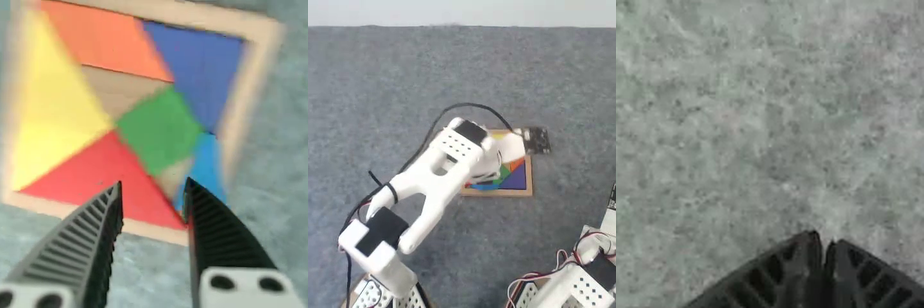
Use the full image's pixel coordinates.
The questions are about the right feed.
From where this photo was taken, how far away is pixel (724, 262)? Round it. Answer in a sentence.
It's 13 centimetres away.

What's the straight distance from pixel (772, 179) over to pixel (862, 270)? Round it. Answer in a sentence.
It's about 3 centimetres.

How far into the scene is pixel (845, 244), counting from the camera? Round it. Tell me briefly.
13 centimetres or so.

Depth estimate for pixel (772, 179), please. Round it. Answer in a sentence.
Pixel (772, 179) sits about 14 centimetres away.

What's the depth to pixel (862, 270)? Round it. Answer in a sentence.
It's roughly 12 centimetres from the lens.

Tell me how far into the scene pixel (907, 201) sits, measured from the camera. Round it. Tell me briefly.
Looks like 13 centimetres.

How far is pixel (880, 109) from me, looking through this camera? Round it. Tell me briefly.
Around 14 centimetres.

